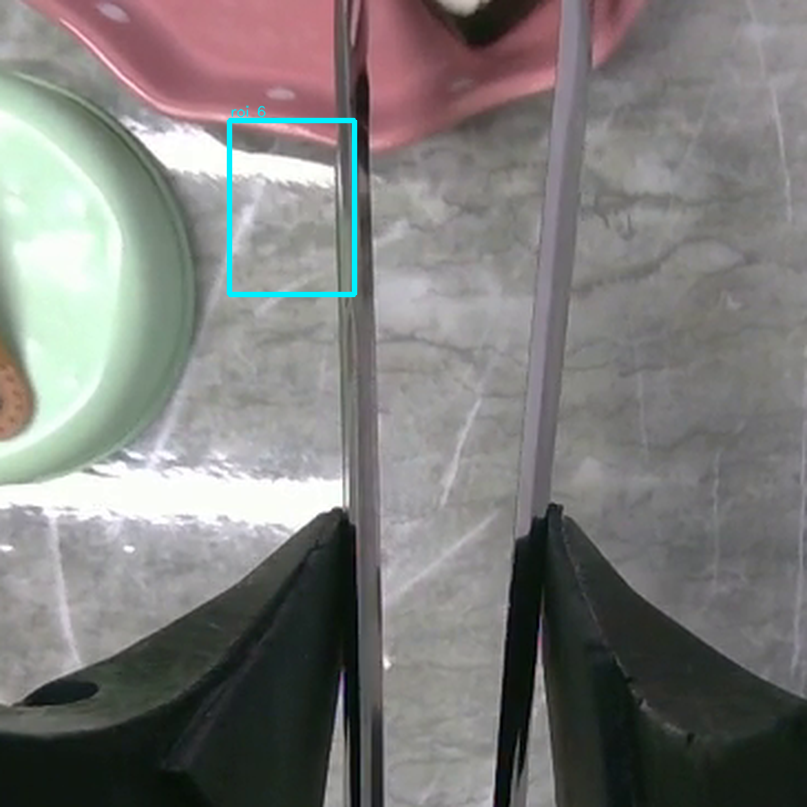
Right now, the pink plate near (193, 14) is 15.0 cm from the gripper tips.
